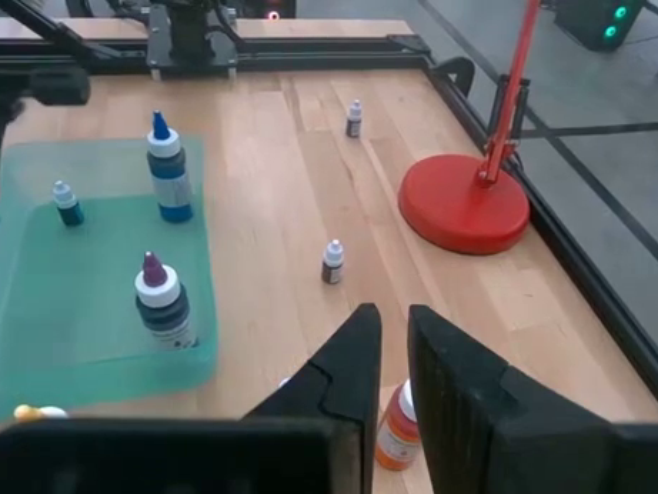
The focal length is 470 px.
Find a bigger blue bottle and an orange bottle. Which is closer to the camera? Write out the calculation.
Bigger blue bottle: pixel (173, 192), depth ≈ 44.9 cm
Orange bottle: pixel (398, 430), depth ≈ 30.3 cm
Comparison: 30.3 < 44.9
Closer to the camera: orange bottle
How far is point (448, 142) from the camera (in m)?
0.637
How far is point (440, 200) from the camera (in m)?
0.506
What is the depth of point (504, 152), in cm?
49.0
